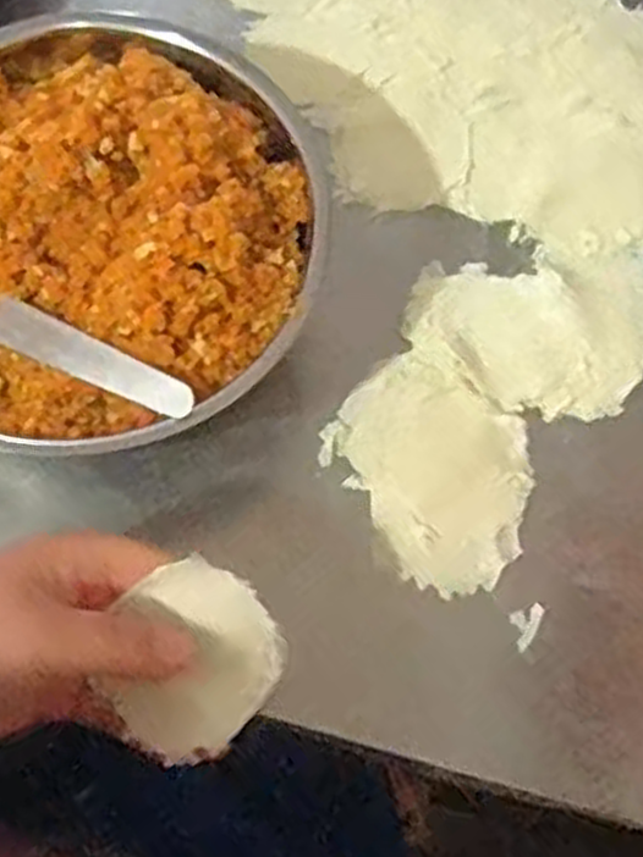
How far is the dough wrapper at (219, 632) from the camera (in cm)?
37.8
